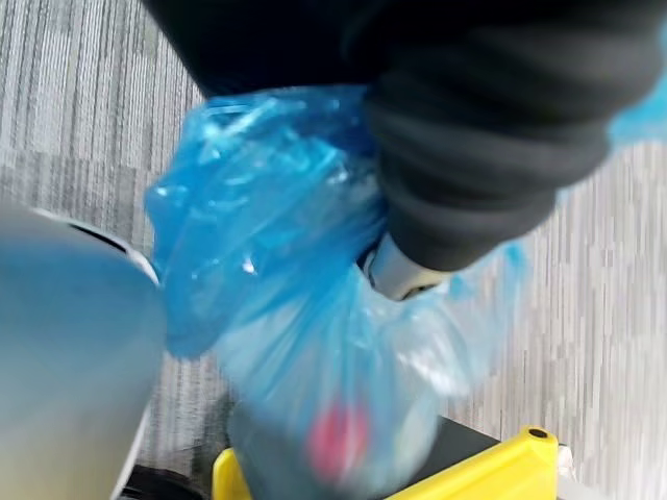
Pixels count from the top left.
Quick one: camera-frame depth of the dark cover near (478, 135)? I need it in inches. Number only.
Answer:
2.3
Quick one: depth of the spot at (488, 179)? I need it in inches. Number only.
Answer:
2.6
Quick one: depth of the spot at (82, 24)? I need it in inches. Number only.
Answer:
17.7
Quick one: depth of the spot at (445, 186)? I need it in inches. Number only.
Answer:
2.7
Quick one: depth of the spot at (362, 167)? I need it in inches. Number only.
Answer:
3.4
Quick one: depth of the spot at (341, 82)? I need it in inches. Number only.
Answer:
2.8
